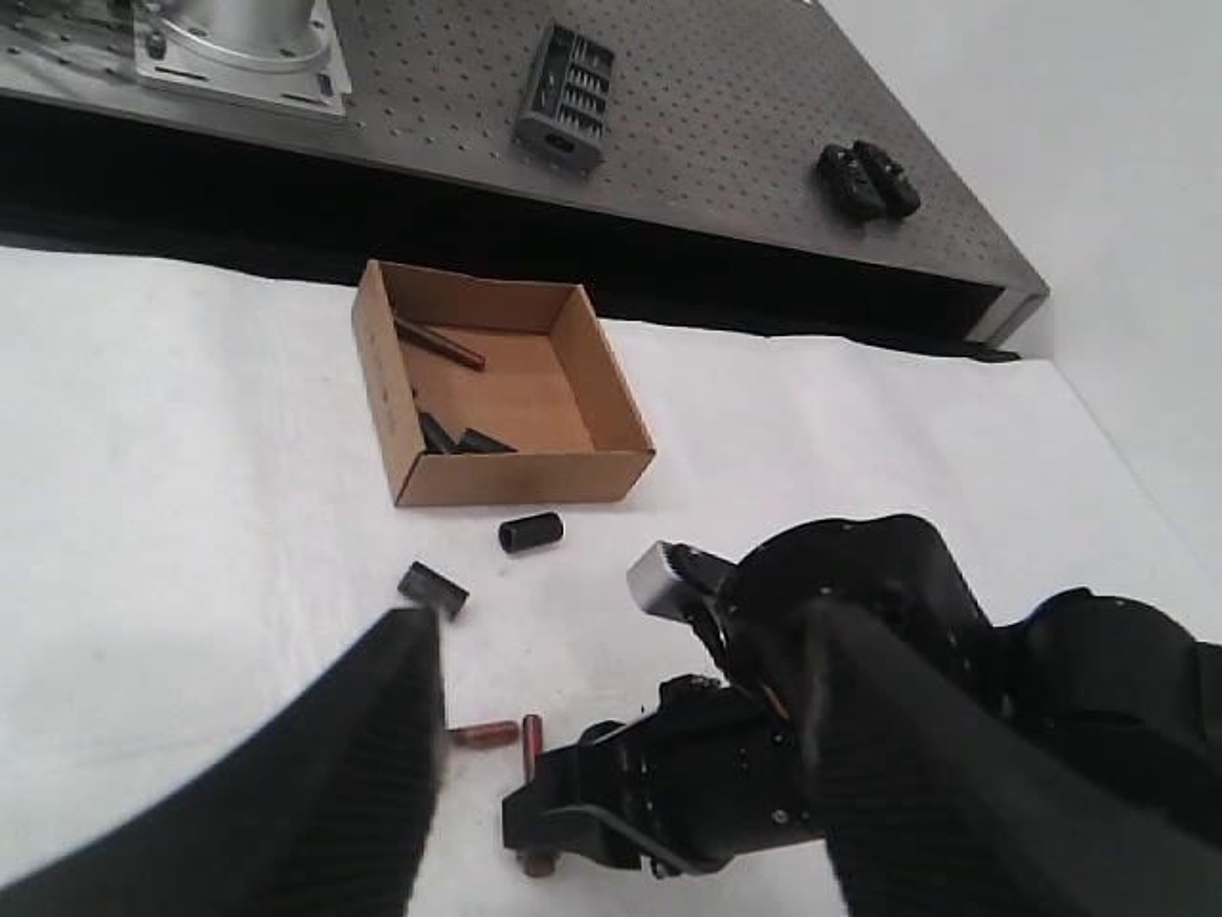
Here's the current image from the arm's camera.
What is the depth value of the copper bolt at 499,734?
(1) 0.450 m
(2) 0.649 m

(1)

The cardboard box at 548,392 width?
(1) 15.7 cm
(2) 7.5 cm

(1)

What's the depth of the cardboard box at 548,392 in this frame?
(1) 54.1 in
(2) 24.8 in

(2)

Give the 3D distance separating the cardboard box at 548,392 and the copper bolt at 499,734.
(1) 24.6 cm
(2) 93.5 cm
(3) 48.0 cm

(1)

